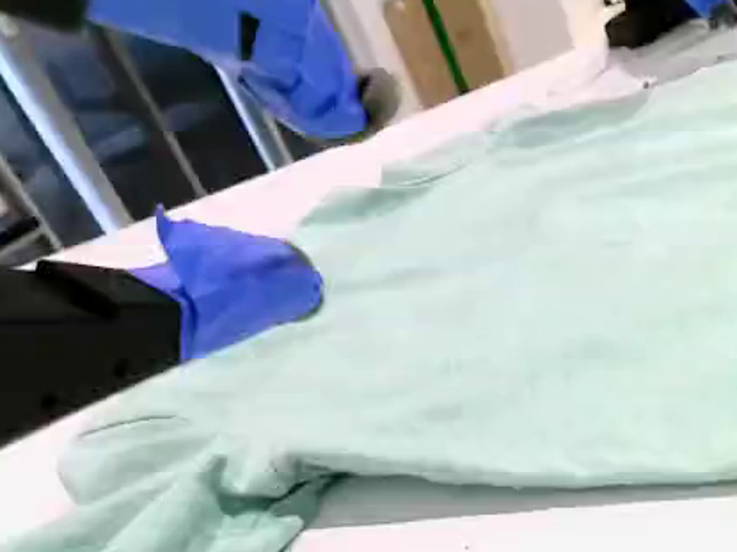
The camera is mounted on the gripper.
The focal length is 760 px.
Input: Which one is more in the foreground, the surface at column 551, row 414 or the surface at column 400, row 343?
Output: surface at column 551, row 414
Input: Which one is more in the foreground, the surface at column 375, row 384 or the rumpled sleeve at column 137, row 551?
Output: rumpled sleeve at column 137, row 551
Input: Which one is more in the foreground, the surface at column 631, row 307 or the surface at column 627, row 544?
Output: surface at column 627, row 544
Input: Which one is more in the foreground, the surface at column 308, row 405 or the surface at column 293, row 457?
Output: surface at column 293, row 457
